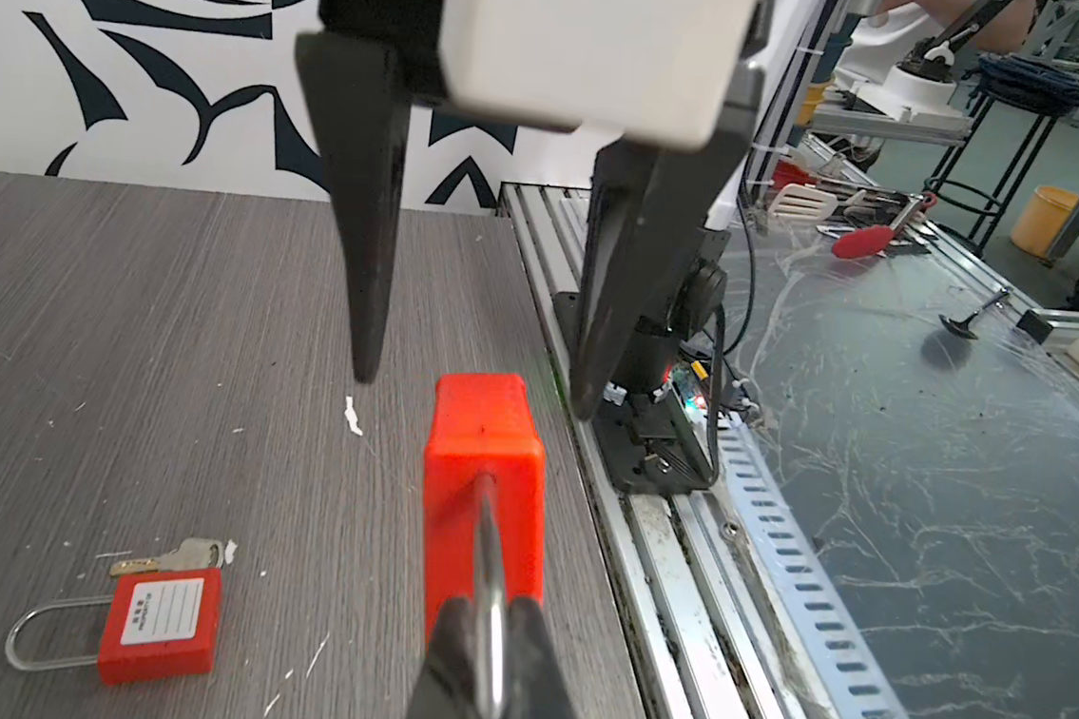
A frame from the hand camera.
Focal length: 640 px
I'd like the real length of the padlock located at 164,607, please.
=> 0.097 m
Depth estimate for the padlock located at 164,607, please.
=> 0.293 m
